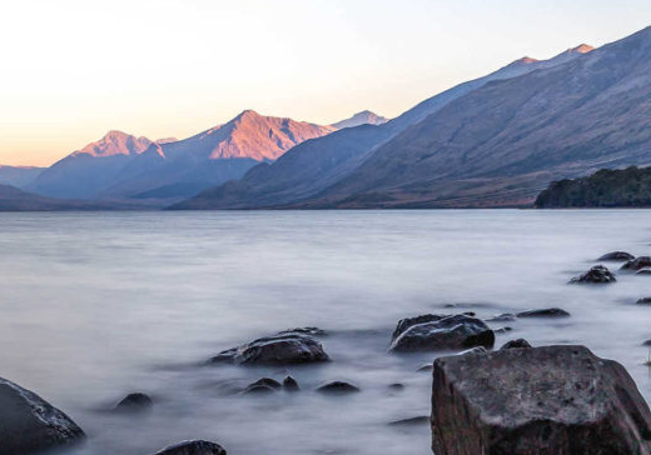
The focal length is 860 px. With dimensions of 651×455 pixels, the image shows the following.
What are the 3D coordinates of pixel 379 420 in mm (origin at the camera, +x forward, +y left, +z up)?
(13348, -807, -2935)

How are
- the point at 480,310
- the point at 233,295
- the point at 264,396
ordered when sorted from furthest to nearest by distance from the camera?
the point at 233,295, the point at 480,310, the point at 264,396

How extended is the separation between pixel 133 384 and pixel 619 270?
2934cm

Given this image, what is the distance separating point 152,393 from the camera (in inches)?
645

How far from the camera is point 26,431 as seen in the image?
451 inches

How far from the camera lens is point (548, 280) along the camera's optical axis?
129 ft

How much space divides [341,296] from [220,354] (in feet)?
47.6

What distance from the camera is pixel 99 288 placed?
3978cm

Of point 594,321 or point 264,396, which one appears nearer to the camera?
point 264,396

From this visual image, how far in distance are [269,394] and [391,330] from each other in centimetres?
870

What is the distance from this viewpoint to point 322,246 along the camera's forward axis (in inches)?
3087

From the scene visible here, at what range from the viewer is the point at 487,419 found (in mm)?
8838

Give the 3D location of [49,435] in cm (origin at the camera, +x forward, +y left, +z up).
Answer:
(1171, 380, -286)

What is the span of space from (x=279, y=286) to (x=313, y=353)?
825 inches

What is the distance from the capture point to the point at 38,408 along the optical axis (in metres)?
12.0

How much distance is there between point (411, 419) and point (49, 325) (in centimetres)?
1677

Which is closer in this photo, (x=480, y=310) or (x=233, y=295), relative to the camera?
(x=480, y=310)

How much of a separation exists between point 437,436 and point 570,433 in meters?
2.01

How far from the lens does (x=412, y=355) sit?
62.1 feet

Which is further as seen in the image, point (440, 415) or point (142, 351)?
point (142, 351)

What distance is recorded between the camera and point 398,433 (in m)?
12.5

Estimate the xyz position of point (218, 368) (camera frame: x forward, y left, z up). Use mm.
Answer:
(18490, 2317, -3017)

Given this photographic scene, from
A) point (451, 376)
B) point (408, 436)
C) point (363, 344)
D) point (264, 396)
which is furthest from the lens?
point (363, 344)
